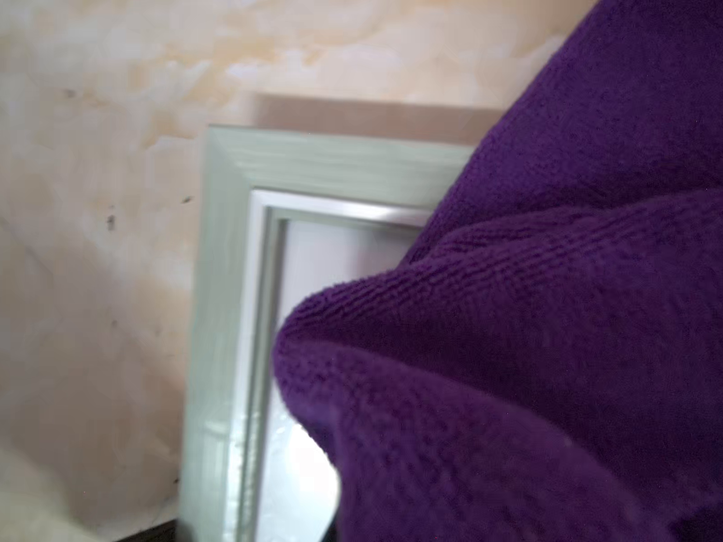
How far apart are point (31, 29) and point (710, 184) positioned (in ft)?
0.863

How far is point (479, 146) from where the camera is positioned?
84 mm

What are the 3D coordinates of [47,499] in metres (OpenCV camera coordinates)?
(-0.158, 0.108, 0.169)

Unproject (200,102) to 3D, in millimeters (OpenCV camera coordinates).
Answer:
(-62, -62, 124)

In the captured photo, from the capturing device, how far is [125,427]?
149mm

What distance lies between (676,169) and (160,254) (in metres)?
0.177

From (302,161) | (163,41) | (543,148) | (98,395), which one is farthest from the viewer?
(98,395)

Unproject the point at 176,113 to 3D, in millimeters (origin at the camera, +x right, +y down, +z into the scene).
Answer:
(-74, -59, 129)

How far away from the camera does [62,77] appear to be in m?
0.147

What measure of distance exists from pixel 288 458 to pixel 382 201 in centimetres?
9.3

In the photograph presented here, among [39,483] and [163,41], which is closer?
[163,41]

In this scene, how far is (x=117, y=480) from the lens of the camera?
0.153m

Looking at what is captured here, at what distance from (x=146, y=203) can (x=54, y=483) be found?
143 millimetres

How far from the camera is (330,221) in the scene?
0.341ft

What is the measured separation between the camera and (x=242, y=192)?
0.104 meters

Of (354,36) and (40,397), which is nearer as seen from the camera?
(354,36)

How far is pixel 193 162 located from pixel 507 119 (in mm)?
117

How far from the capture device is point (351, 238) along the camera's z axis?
104 mm

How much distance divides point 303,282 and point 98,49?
13.4 cm

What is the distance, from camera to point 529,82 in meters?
0.087

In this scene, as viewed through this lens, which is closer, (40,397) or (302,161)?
(302,161)

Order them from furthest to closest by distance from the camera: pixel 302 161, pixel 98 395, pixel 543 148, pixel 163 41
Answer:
pixel 98 395 → pixel 163 41 → pixel 302 161 → pixel 543 148

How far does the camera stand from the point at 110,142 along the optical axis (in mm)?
141
